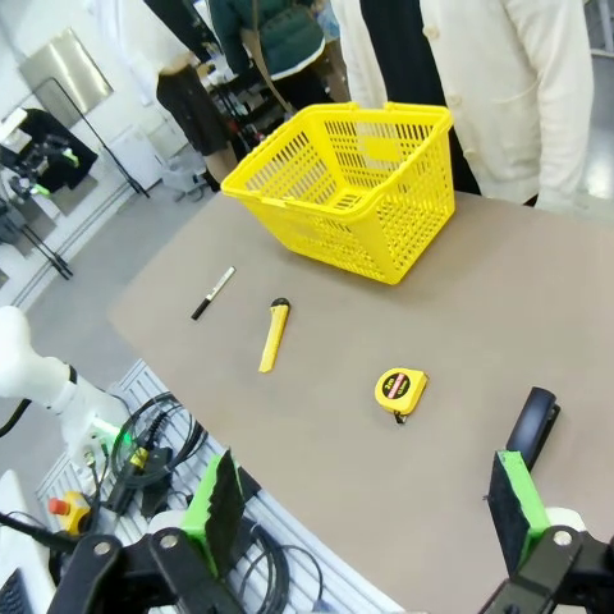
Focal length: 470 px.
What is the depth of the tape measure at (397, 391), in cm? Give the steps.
Physical size ≈ 5.9 cm
Endpoints: (388, 411), (409, 370)
Size in the image = √((409 - 388)² + (411 - 370)²) = 46 px
Distance = focal length × physical size / size in the image = 470 × 5.9 / 46 = 60.3 cm
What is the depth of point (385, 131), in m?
0.747
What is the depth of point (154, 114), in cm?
375.1
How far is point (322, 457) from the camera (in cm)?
63.9
